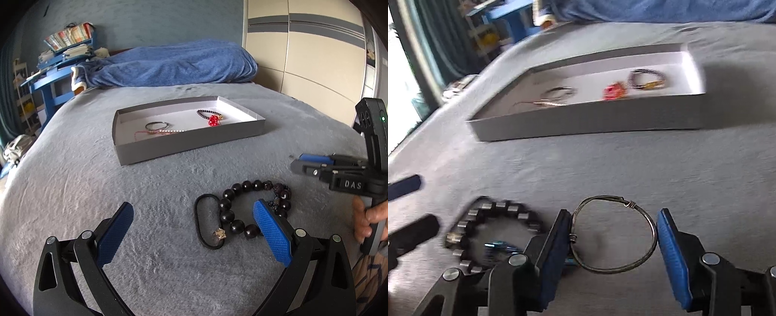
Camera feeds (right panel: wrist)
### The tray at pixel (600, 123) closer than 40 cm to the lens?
Yes

